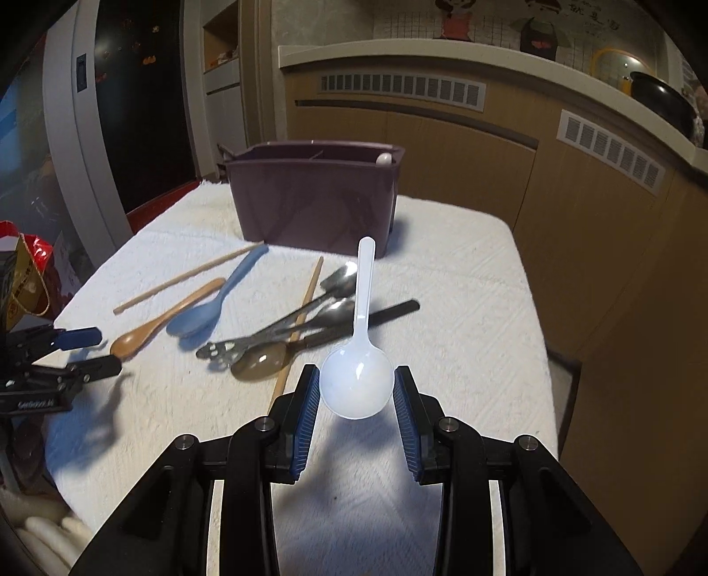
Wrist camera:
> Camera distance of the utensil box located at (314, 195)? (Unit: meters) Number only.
0.247
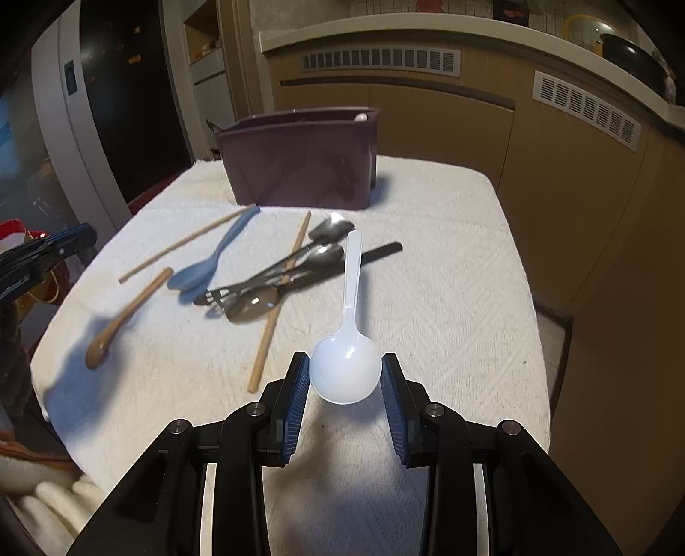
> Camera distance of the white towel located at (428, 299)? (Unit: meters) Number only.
0.201
